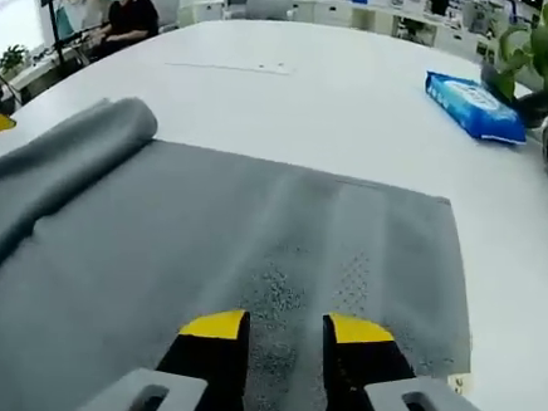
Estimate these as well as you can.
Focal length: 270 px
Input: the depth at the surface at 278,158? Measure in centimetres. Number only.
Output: 23.1
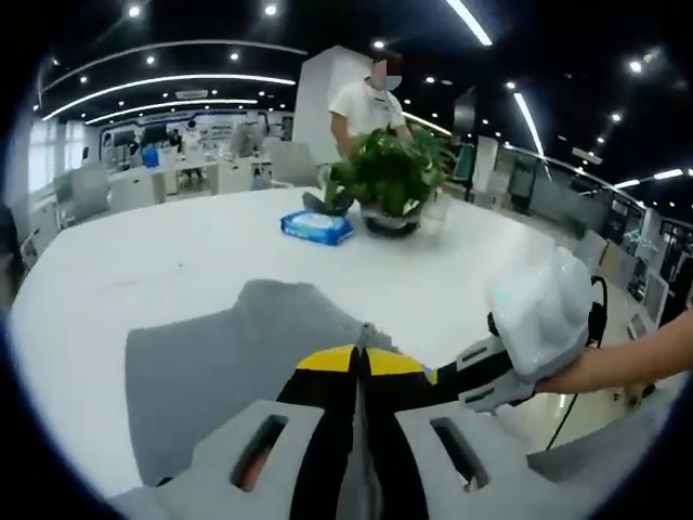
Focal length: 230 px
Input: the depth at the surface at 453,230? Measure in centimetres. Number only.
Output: 81.7
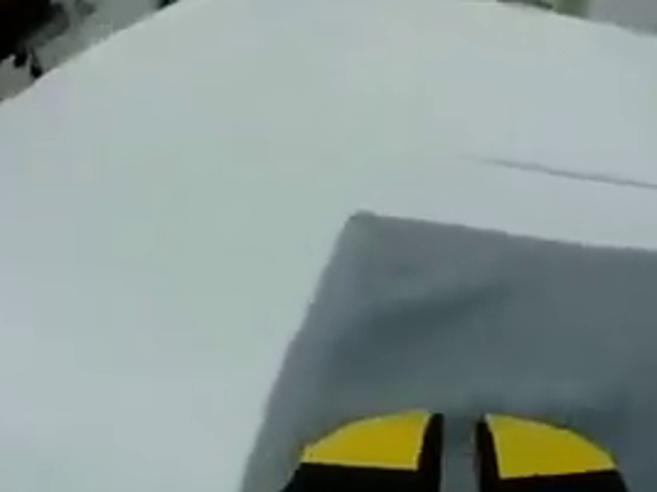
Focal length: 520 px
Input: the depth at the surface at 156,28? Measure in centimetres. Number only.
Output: 61.0
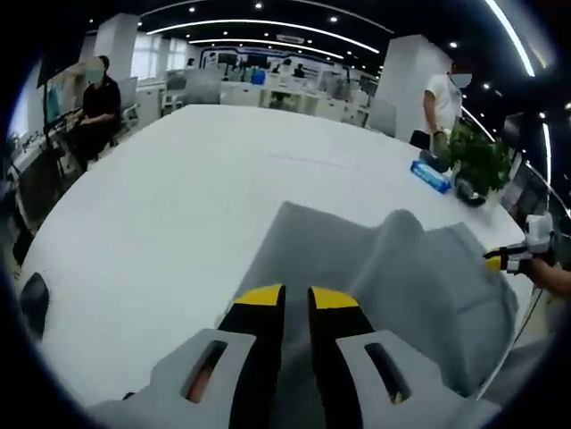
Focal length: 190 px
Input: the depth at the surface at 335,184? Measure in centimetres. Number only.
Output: 36.0
